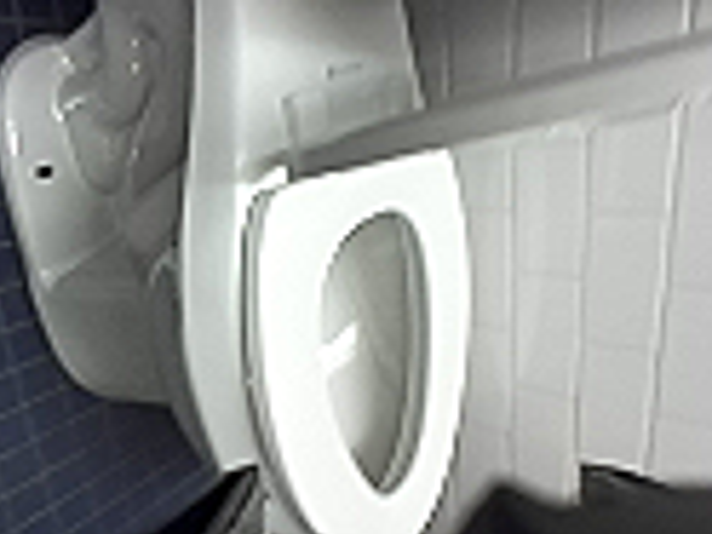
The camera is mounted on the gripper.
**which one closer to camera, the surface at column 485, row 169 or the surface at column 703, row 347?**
surface at column 703, row 347

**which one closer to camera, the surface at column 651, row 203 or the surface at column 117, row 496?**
surface at column 651, row 203

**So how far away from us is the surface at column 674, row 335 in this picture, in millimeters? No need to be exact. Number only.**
576

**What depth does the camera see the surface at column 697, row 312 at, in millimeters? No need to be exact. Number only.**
559

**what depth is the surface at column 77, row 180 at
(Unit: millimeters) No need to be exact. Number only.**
637

